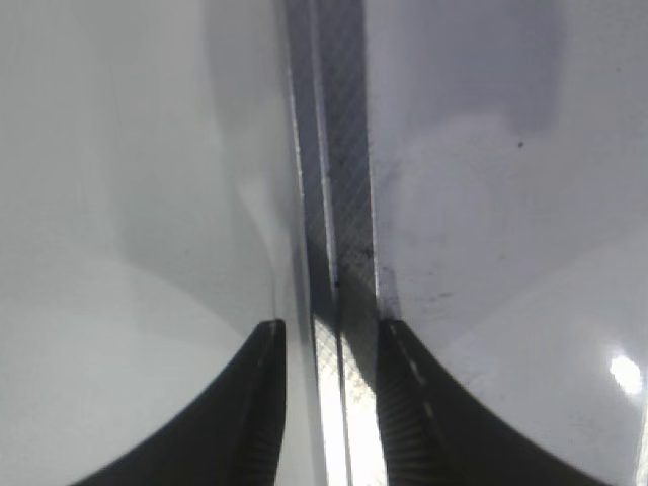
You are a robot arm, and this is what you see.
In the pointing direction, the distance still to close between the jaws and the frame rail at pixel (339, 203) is 15 millimeters.
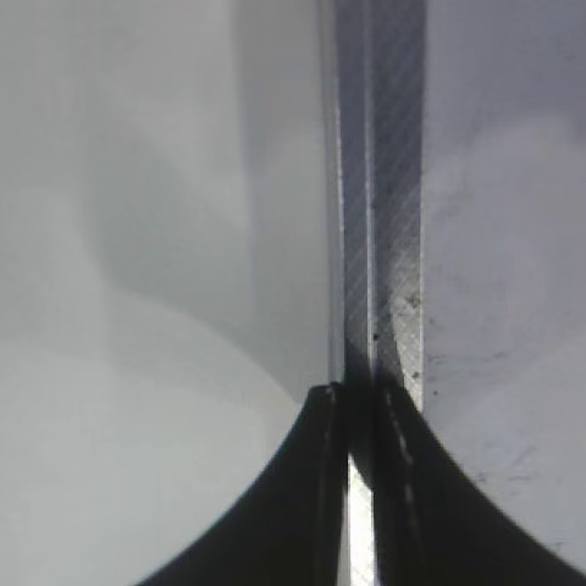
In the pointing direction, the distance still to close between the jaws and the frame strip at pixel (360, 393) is 8 millimeters.
